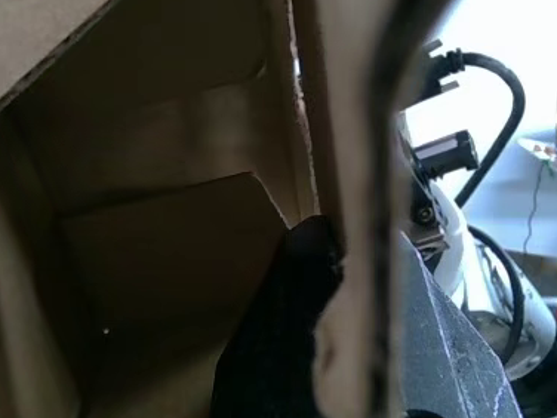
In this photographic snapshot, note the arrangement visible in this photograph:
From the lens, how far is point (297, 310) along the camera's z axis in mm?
76

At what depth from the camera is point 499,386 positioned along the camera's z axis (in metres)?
0.068

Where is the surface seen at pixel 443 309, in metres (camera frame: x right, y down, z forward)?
(0.022, 0.013, 0.076)

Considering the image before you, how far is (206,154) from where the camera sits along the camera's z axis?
0.150m

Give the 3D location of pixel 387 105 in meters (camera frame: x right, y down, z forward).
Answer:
(0.012, -0.011, 0.062)

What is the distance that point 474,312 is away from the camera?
0.976 feet

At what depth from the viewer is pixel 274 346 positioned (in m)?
0.071

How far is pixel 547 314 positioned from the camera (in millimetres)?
325

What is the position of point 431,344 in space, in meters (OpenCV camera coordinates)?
(0.018, 0.016, 0.070)

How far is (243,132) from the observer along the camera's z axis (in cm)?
14.7

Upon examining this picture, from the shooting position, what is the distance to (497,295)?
0.310 m

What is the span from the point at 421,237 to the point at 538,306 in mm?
105

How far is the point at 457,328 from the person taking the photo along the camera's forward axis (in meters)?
0.074

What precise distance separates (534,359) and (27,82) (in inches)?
12.75
